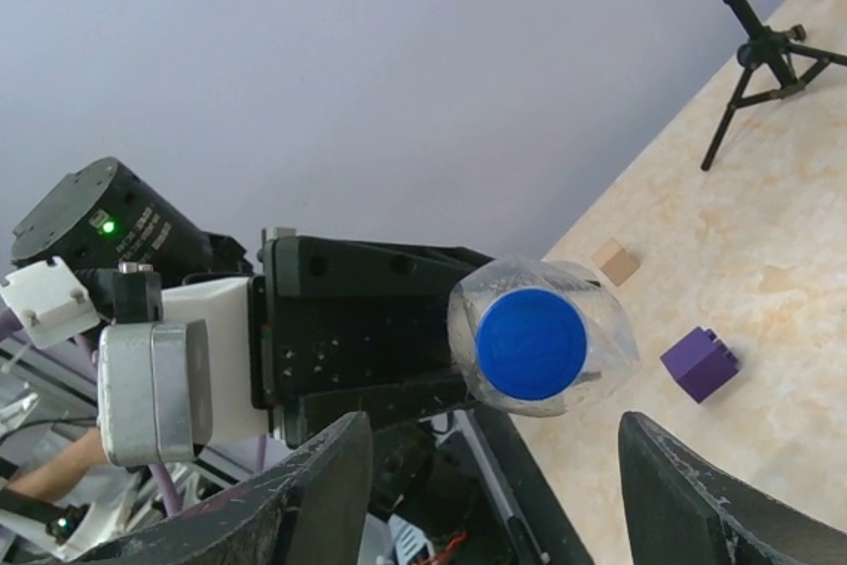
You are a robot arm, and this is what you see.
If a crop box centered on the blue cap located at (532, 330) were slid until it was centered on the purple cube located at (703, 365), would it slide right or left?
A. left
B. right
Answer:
B.
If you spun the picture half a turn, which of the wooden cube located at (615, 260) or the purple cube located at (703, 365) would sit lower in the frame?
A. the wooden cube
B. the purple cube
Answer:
A.
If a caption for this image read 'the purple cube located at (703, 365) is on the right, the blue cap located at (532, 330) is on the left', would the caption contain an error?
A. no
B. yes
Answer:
A.
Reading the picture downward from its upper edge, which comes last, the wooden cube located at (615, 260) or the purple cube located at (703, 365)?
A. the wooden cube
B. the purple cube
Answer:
B.
